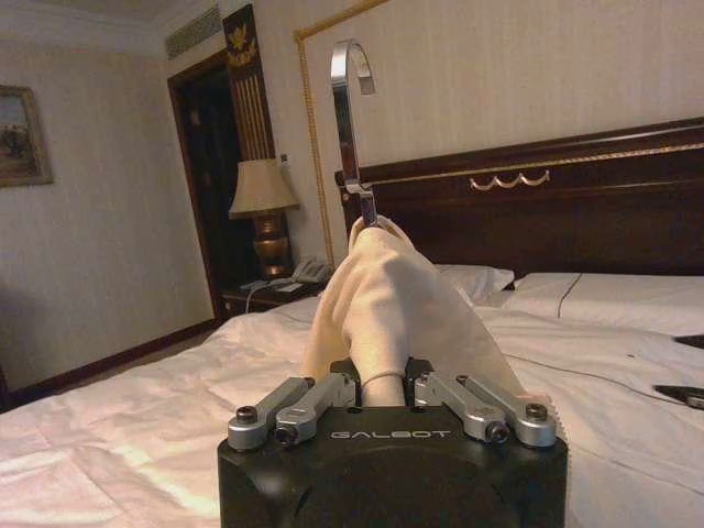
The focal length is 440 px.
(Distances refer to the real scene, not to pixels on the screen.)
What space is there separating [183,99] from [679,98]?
10.826 ft

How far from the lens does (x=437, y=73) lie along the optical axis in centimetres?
201.4

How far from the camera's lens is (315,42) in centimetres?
242.9

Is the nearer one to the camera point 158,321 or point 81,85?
point 81,85

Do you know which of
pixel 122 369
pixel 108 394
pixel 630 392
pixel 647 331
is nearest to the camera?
pixel 630 392

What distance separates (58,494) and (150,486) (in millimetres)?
191

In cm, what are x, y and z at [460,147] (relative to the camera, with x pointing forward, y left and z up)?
(203.0, -49.9, 56.7)

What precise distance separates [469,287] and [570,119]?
0.775m

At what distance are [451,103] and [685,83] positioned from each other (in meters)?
0.878

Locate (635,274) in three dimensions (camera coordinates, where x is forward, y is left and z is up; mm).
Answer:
(1640, -1073, -22)

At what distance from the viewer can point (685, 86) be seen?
1463 mm

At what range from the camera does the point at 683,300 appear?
49.91 inches

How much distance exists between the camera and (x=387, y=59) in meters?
2.163

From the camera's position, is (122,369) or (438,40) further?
(122,369)

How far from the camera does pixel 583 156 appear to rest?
5.410ft

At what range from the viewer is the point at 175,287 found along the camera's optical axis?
144.01 inches

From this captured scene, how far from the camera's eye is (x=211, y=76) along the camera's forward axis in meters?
3.306

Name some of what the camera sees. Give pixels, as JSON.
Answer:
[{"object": "hook", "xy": [349, 110]}, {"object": "clothes", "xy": [385, 296]}]
